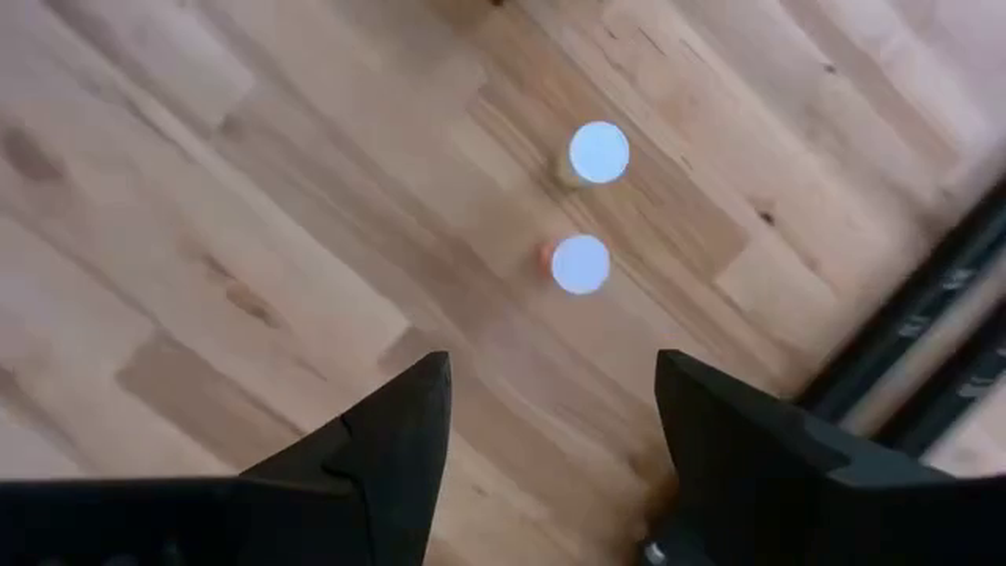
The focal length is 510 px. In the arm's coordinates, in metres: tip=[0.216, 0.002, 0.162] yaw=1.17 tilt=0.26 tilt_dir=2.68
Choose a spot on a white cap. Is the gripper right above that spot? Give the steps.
White cap: at (582, 261)
Going straight down, the gripper lands at: (527, 286)
Gap right in the picture ~ 0.021 m
Gap up in the picture ~ 0.018 m
Picture right, in the arm's axes = (cos(yaw), sin(yaw)) = (cos(1.17), sin(1.17)) = (0.390, 0.921)
Picture up, in the arm's axes = (-sin(yaw), cos(yaw)) = (-0.921, 0.390)
Move = gap right * picture right + gap up * picture up = 0.021 * (0.390, 0.921) + 0.018 * (-0.921, 0.390) = (-0.008, 0.026) m
Goal = tip + move = (0.216, 0.002) + (-0.008, 0.026) = (0.208, 0.028) m
Distance to move = sqrt((-0.008)**2 + 0.026**2) = 0.027 m
Lined up (within 0.02 m)? 0.027 >= 0.02, so no
